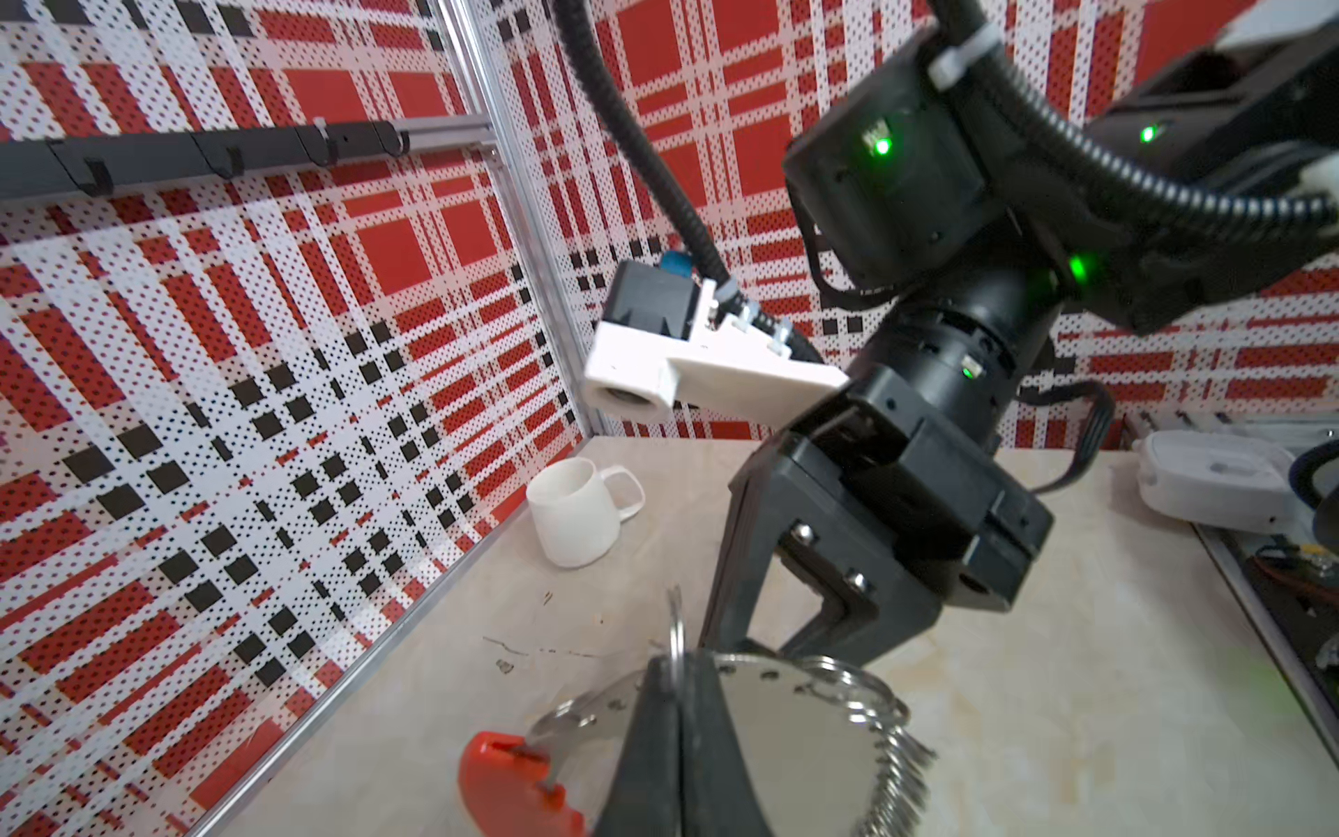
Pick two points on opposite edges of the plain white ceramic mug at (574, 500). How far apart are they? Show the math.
Real size ≈ 11.4 cm
Edge pixels: (544, 470), (615, 541)
Size in pixels = √((615 - 544)² + (541 - 470)²) = 100 px
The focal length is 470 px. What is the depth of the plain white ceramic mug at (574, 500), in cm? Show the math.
Distance from the camera = focal length · real size / size in pixels = 470 · 11.4 / 100 = 53.6 cm
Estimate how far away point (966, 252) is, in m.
0.179
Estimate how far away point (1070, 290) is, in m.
0.176
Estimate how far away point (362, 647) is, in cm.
52.9
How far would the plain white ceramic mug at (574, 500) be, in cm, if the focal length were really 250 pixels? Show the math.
Distance from the camera = focal length · real size / size in pixels = 250 · 11.4 / 100 = 28.5 cm
